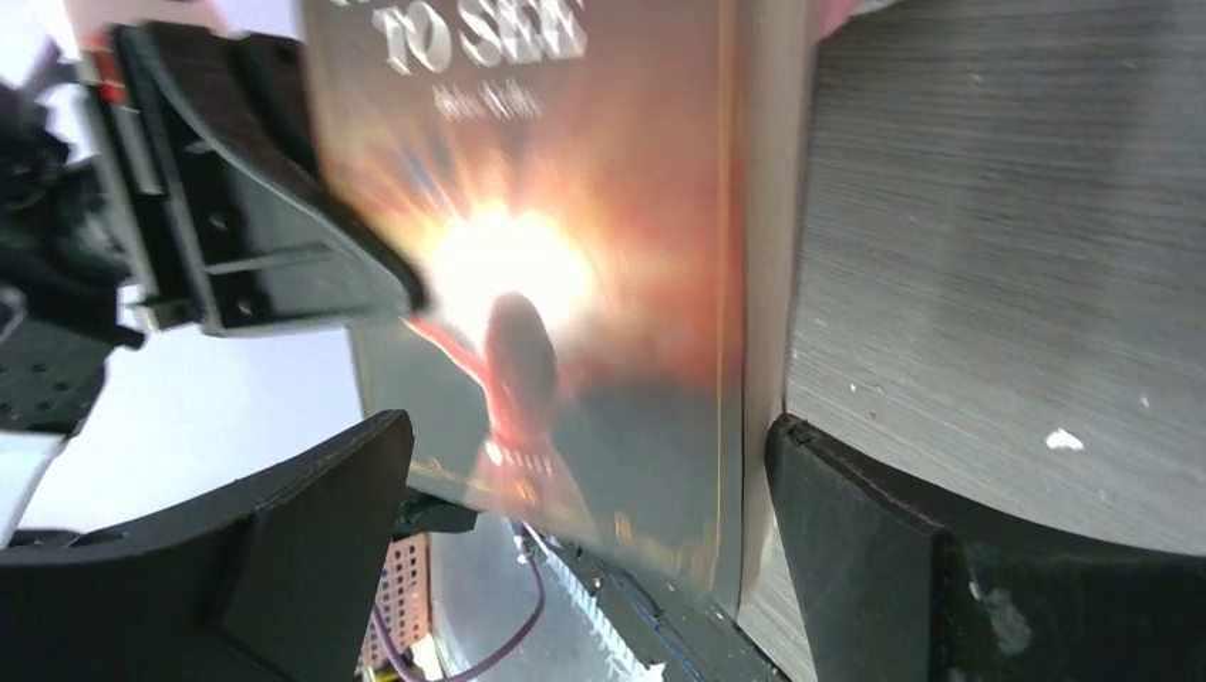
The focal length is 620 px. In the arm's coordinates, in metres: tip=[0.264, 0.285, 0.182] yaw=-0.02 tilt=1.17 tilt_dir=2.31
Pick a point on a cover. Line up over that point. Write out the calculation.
Cover: pixel (568, 213)
Going straight down, the gripper lands at: (622, 417)
Error right in the image ≈ -0.006 m
Error up in the image ≈ 0.050 m
Image right, in the arm's axes = (cos(yaw), sin(yaw)) = (cos(-0.02), sin(-0.02)) = (1.000, -0.020)
Image up, in the arm's axes = (-sin(yaw), cos(yaw)) = (0.020, 1.000)
Move = error right × image right + error up × image up = -0.006 × (1.000, -0.020) + 0.050 × (0.020, 1.000) = (-0.005, 0.050) m
New position = tip + move = (0.264, 0.285) + (-0.005, 0.050) = (0.259, 0.335) m
Length of the move = √((-0.005)² + 0.050²) = 0.050 m
Lined up already (within 0.02 m)? 0.050 ≥ 0.02, so no
